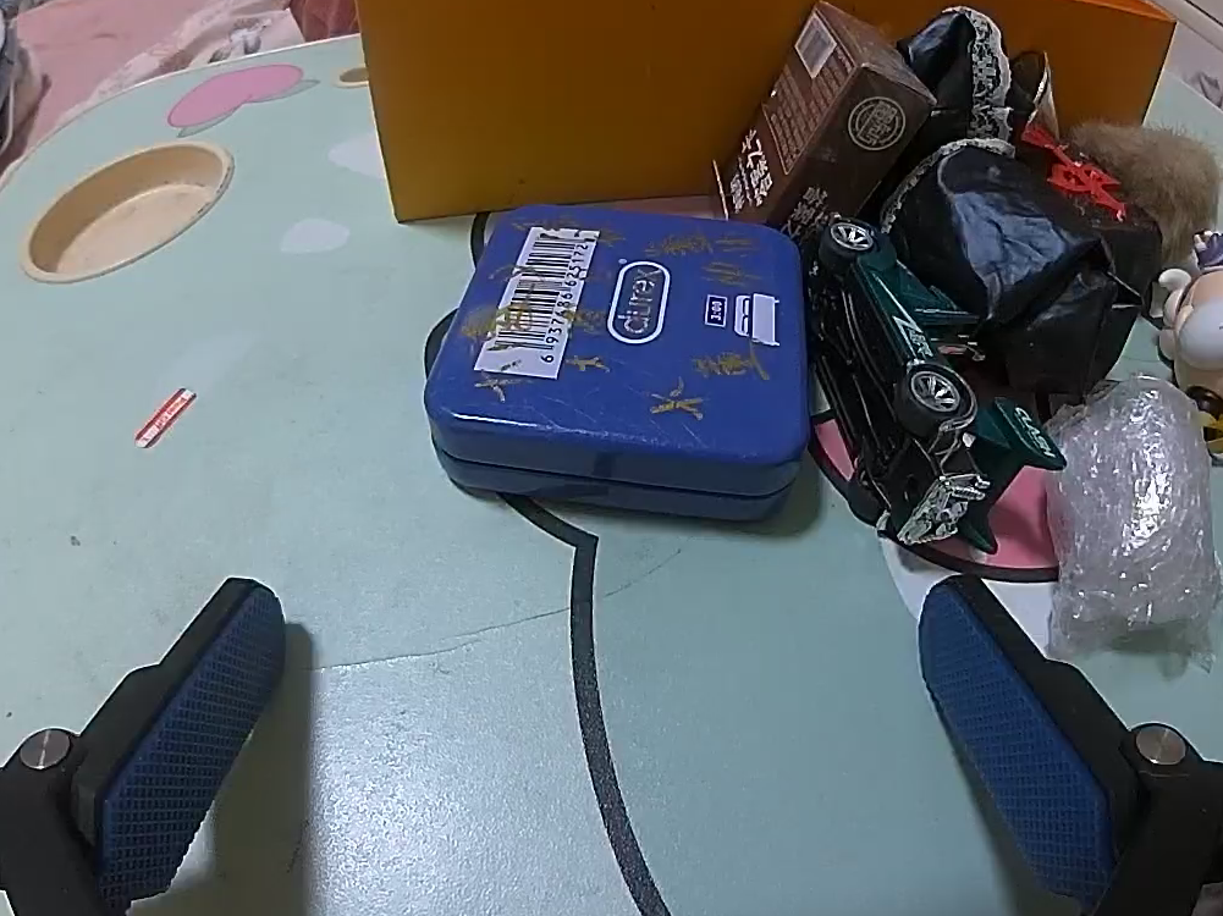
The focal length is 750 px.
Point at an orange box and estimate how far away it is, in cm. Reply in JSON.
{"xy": [573, 44], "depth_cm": 16.1}
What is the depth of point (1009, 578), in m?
0.12
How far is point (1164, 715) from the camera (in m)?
0.10
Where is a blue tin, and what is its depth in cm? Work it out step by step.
Location: (620, 358)
Edges: (445, 337), (808, 380)
Size in pixels = sqrt((808 - 445)^2 + (380 - 337)^2) = 366 px
True size: about 6.3 cm
Distance = focal length * true size / size in pixels = 750 * 6.3 / 366 = 12.9 cm
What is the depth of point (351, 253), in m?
0.18
